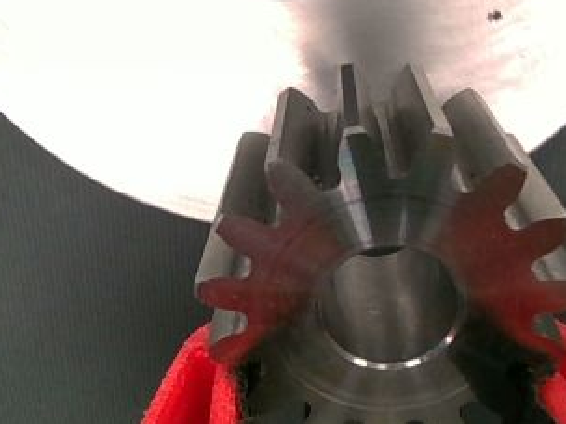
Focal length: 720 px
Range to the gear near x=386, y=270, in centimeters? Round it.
9
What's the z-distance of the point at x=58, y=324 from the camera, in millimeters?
156
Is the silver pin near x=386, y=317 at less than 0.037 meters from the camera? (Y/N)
N.
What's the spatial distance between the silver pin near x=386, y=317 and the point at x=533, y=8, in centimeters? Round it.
6
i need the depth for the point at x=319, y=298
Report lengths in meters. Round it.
0.08
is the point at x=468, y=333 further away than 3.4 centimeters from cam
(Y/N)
Y.
